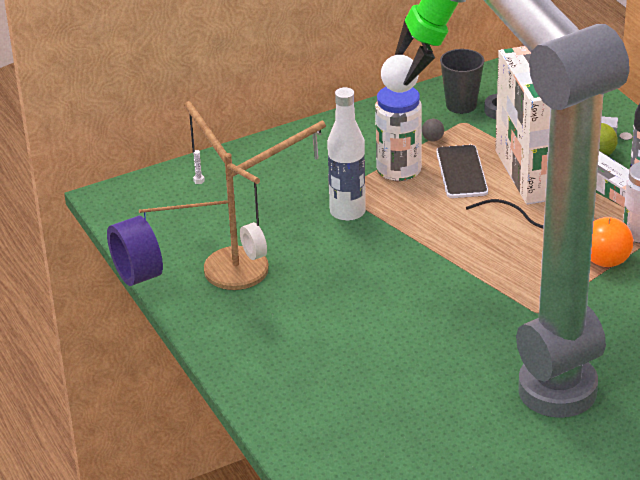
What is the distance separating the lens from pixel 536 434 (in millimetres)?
2609

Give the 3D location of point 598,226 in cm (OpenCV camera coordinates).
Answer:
(43.8, -2.1, 287.7)

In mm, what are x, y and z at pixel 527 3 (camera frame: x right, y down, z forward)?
(276, -315, 2433)

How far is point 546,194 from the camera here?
2456 mm

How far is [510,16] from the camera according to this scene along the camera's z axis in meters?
2.453

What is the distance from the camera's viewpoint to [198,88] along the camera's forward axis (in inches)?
130.21

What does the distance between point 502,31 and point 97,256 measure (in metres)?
0.905

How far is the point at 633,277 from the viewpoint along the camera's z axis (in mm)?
2888

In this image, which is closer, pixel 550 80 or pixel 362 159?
pixel 550 80

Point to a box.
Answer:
(521, 125)

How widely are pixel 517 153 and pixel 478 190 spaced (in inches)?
3.57

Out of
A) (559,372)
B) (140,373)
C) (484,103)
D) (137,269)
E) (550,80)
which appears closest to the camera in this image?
(550,80)

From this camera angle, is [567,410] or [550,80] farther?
[567,410]

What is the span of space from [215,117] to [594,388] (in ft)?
3.385

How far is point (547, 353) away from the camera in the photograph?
8.418 feet

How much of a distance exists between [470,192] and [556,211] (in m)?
0.625

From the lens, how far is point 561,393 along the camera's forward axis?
103.32 inches

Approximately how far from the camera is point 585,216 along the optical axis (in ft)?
8.035
